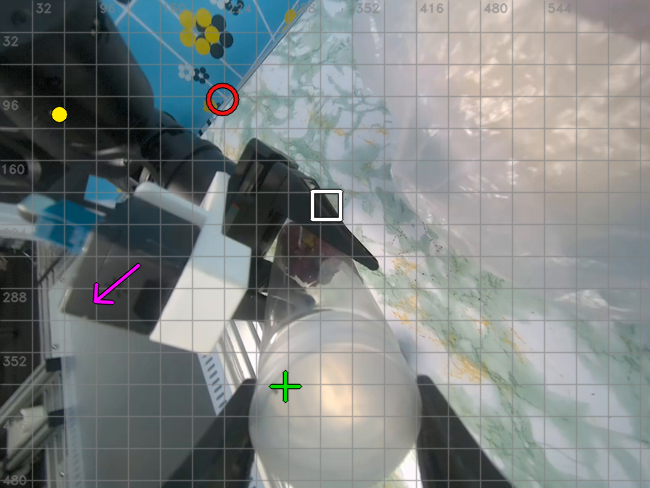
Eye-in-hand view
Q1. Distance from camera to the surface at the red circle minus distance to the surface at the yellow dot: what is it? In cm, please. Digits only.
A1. 49.2

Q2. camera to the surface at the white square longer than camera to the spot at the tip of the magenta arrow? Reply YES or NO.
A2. YES

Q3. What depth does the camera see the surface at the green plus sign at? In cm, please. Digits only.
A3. 7.7

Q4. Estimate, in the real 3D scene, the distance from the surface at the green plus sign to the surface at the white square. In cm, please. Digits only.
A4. 11.2

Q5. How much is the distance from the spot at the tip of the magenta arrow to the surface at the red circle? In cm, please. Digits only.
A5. 65.2

